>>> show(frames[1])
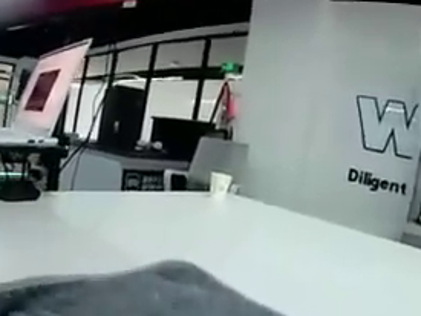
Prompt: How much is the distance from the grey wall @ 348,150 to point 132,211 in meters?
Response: 2.74

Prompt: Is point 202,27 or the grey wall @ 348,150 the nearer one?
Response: grey wall @ 348,150

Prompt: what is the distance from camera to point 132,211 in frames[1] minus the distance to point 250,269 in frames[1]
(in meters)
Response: 0.24

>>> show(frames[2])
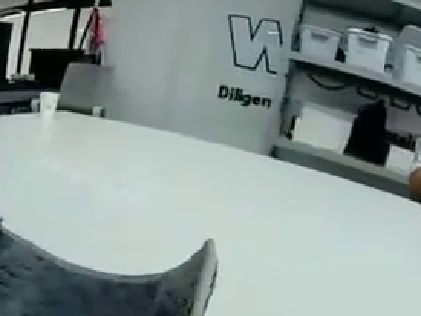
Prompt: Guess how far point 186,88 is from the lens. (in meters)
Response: 3.10

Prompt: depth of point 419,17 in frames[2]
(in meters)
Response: 1.89

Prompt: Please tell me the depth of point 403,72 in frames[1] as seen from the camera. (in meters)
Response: 2.71

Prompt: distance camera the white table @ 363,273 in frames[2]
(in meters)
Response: 0.33

